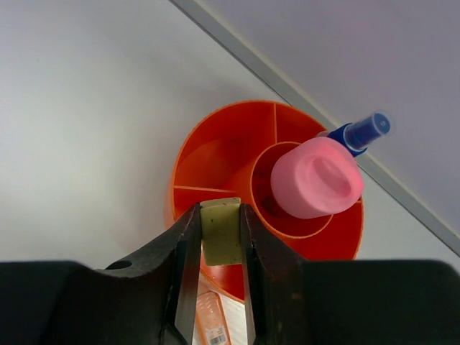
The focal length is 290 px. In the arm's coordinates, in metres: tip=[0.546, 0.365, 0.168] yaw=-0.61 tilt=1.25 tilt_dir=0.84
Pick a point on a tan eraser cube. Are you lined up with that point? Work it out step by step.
Tan eraser cube: at (221, 237)
Going straight down, the gripper lands at: (221, 211)
Gap right in the image: about 0.000 m
Gap up in the image: about -0.014 m
Image right, in the arm's axes = (cos(yaw), sin(yaw)) = (cos(-0.61), sin(-0.61)) = (0.820, -0.573)
Image up, in the arm's axes = (-sin(yaw), cos(yaw)) = (0.573, 0.820)
Move = gap right * image right + gap up * image up = 0.000 * (0.820, -0.573) + (-0.014) * (0.573, 0.820) = (-0.008, -0.011) m
New position = tip + move = (0.546, 0.365) + (-0.008, -0.011) = (0.538, 0.354) m
Length of the move = sqrt((-0.008)^2 + (-0.011)^2) = 0.014 m
Lined up (within 0.02 m)? 0.014 < 0.02, so yes
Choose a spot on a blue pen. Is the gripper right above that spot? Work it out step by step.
Blue pen: at (363, 131)
Going straight down, the gripper lands at: (221, 211)
Gap right in the image: about 0.080 m
Gap up in the image: about 0.046 m
Image right, in the arm's axes = (cos(yaw), sin(yaw)) = (cos(-0.61), sin(-0.61)) = (0.820, -0.573)
Image up, in the arm's axes = (-sin(yaw), cos(yaw)) = (0.573, 0.820)
Move = gap right * image right + gap up * image up = 0.080 * (0.820, -0.573) + 0.046 * (0.573, 0.820) = (0.092, -0.008) m
New position = tip + move = (0.546, 0.365) + (0.092, -0.008) = (0.638, 0.357) m
Length of the move = sqrt(0.092^2 + (-0.008)^2) = 0.092 m
Lined up (within 0.02 m)? 0.092 >= 0.02, so no
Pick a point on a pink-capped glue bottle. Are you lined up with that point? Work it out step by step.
Pink-capped glue bottle: at (316, 177)
Going straight down, the gripper lands at: (221, 211)
Gap right in the image: about 0.040 m
Gap up in the image: about 0.012 m
Image right, in the arm's axes = (cos(yaw), sin(yaw)) = (cos(-0.61), sin(-0.61)) = (0.820, -0.573)
Image up, in the arm's axes = (-sin(yaw), cos(yaw)) = (0.573, 0.820)
Move = gap right * image right + gap up * image up = 0.040 * (0.820, -0.573) + 0.012 * (0.573, 0.820) = (0.040, -0.013) m
New position = tip + move = (0.546, 0.365) + (0.040, -0.013) = (0.586, 0.352) m
Length of the move = sqrt(0.040^2 + (-0.013)^2) = 0.042 m
Lined up (within 0.02 m)? 0.042 >= 0.02, so no
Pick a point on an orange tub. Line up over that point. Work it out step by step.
Orange tub: at (215, 136)
Going straight down, the gripper lands at: (221, 211)
Gap right in the image: about 0.015 m (measured in the arm's xy plane; from this camera angle, the point appears left of the landing spot)
Gap up in the image: about 0.078 m
Image right, in the arm's axes = (cos(yaw), sin(yaw)) = (cos(-0.61), sin(-0.61)) = (0.820, -0.573)
Image up, in the arm's axes = (-sin(yaw), cos(yaw)) = (0.573, 0.820)
Move = gap right * image right + gap up * image up = 0.015 * (0.820, -0.573) + 0.078 * (0.573, 0.820) = (0.057, 0.055) m
New position = tip + move = (0.546, 0.365) + (0.057, 0.055) = (0.603, 0.420) m
Length of the move = sqrt(0.057^2 + 0.055^2) = 0.079 m
Lined up already (within 0.02 m)? 0.079 >= 0.02, so no
